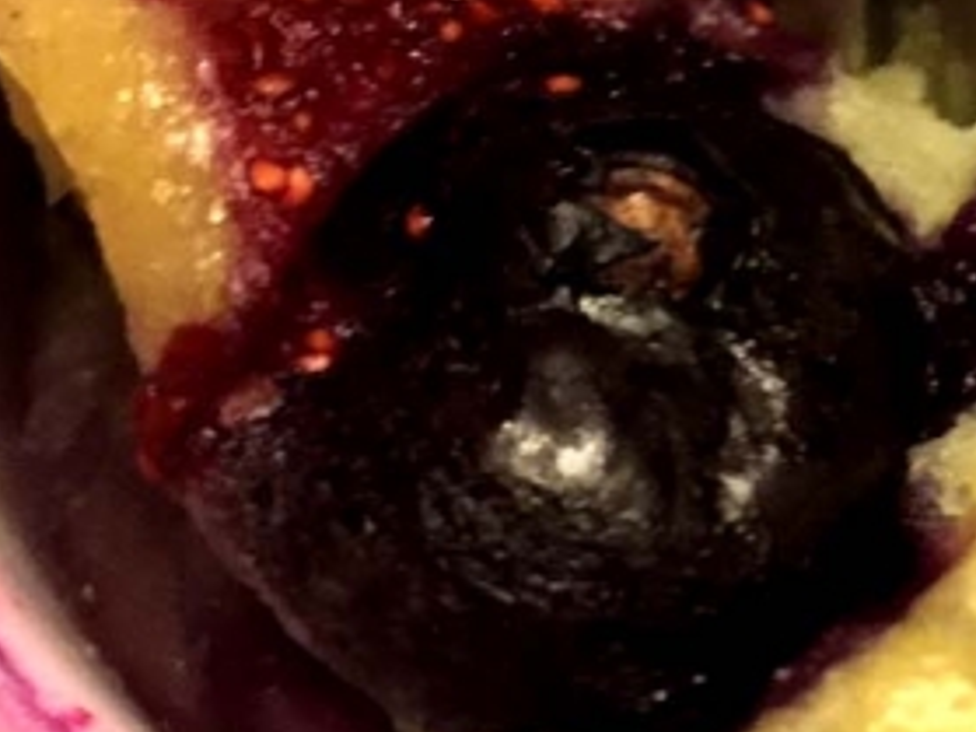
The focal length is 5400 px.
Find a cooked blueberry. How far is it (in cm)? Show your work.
Position in the image: (585, 408)
Edge pixels: (334, 667), (830, 148)
Size in the image = sqrt((830 - 334)**2 + (667 - 148)**2) = 718 px
Real size ~ 2.0 cm
Distance from the camera = focal length * real size / size in the image = 5400 * 2.0 / 718 = 15.0 cm
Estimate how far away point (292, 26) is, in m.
0.161
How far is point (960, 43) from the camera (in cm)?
17.1
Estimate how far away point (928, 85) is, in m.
0.171
